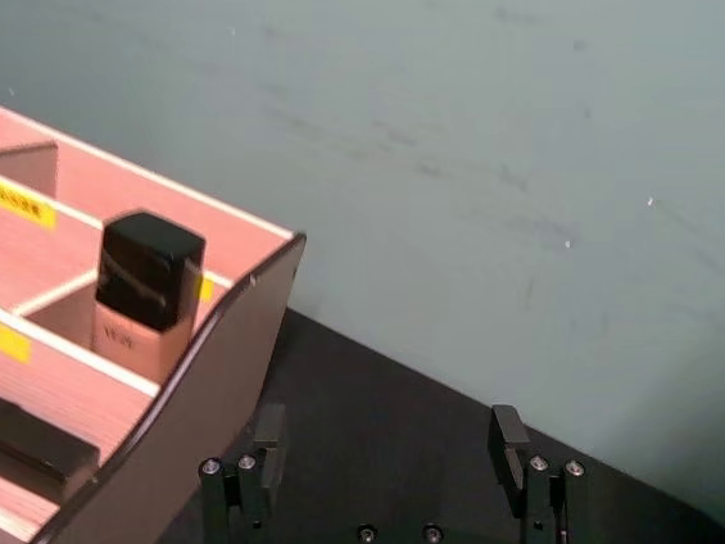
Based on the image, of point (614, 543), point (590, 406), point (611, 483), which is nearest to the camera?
point (614, 543)

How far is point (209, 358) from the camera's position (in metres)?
0.215

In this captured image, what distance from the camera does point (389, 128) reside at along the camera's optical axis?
39.9cm

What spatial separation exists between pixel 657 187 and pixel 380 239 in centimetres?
21.2

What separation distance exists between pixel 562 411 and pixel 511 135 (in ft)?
0.778

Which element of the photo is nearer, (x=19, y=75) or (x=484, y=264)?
(x=484, y=264)

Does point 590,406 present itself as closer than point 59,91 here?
Yes

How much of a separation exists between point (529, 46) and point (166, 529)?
37.1 cm

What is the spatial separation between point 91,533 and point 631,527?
1.175ft

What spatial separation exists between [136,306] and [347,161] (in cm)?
24.1

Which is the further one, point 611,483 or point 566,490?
point 611,483

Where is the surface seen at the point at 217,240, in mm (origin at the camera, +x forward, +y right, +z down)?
(295, -85, -18)

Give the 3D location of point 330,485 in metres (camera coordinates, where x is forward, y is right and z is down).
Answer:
(0.314, -0.020, 0.132)

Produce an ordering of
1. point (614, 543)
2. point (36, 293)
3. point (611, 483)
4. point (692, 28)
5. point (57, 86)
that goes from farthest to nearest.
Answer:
point (57, 86) > point (611, 483) > point (614, 543) > point (692, 28) > point (36, 293)

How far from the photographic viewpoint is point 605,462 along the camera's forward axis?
437 mm

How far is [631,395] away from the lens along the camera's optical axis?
1.343 feet

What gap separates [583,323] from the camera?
15.81 inches

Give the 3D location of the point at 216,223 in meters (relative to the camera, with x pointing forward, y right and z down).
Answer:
(0.291, -0.084, -0.028)

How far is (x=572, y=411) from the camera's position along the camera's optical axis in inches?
16.92

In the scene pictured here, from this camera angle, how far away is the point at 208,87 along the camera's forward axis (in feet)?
1.437

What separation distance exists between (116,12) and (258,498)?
0.467 m

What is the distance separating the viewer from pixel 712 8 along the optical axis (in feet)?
1.005

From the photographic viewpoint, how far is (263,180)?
0.451 meters
